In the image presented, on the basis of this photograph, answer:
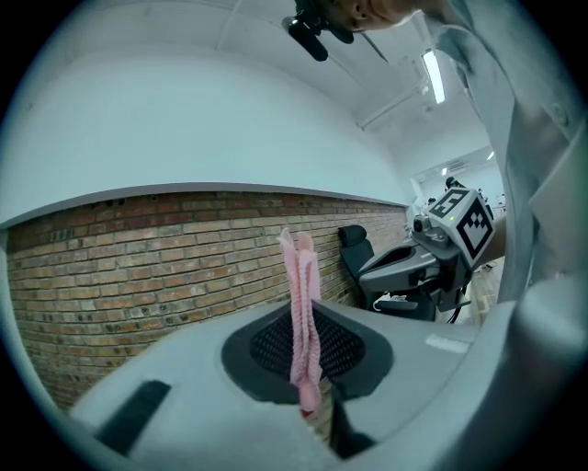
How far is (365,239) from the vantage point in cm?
124.6

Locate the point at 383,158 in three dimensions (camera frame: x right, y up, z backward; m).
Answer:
(1.643, 1.426, -2.203)

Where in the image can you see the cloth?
[301,313]

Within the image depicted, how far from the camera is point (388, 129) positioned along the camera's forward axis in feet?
7.732

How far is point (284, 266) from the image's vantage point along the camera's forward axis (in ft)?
2.718

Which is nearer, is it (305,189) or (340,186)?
(305,189)

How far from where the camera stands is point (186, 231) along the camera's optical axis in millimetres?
570

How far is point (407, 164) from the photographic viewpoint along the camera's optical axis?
8.702ft

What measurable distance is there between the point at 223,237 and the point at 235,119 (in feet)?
2.387

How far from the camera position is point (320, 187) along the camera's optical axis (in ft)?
3.111

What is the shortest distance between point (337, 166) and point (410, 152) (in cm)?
308.8

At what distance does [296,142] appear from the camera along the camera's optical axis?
3.009 ft

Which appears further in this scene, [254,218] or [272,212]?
[272,212]

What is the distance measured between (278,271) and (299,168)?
67.4 cm

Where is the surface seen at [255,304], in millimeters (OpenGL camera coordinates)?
(-226, -386, -692)

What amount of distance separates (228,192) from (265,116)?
0.632 metres

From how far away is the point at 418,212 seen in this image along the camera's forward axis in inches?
111.75

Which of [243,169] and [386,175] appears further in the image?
[386,175]
